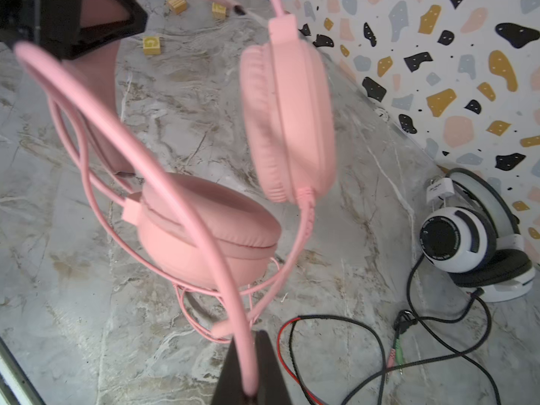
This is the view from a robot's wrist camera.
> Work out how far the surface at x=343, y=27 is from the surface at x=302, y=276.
475 mm or so.
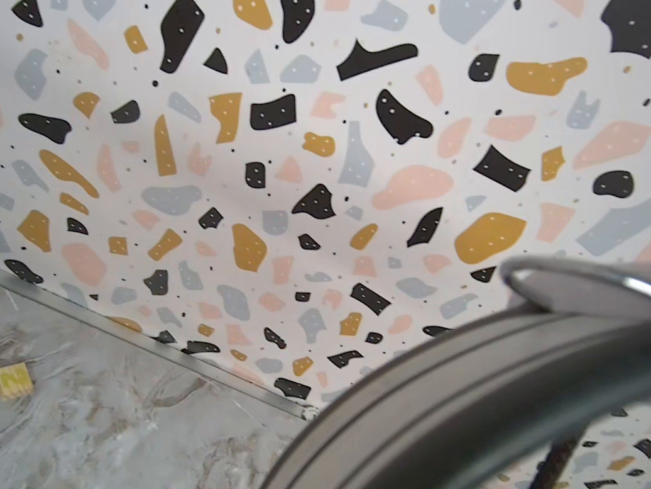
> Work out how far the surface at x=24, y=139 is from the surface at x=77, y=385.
253 mm or so.
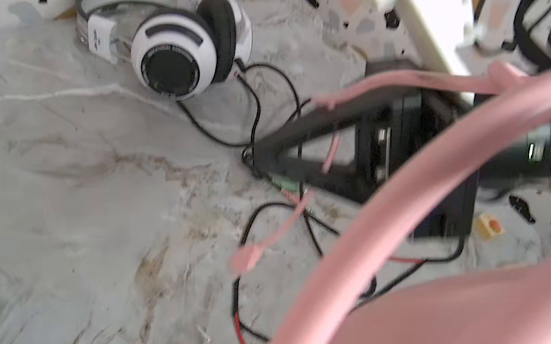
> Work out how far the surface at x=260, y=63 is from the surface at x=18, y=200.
371 mm or so.
